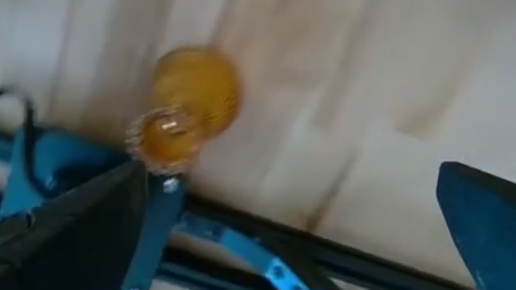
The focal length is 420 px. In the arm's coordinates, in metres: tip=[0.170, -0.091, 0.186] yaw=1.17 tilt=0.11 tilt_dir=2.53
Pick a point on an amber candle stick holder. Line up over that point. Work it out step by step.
Amber candle stick holder: at (195, 82)
Spot straight below the gripper: (263, 74)
Error right in the picture ≈ -0.047 m
Error up in the picture ≈ -0.002 m
Picture right, in the arm's axes = (cos(yaw), sin(yaw)) = (cos(1.17), sin(1.17)) = (0.390, 0.921)
Picture up, in the arm's axes = (-sin(yaw), cos(yaw)) = (-0.921, 0.390)
Move = error right × picture right + error up × picture up = -0.047 × (0.390, 0.921) + (-0.002) × (-0.921, 0.390) = (-0.016, -0.044) m
Target = tip + move = (0.170, -0.091) + (-0.016, -0.044) = (0.154, -0.135) m
Length of the move = √((-0.016)² + (-0.044)²) = 0.047 m
Lined up before the move (within 0.02 m)? 0.047 ≥ 0.02, so no
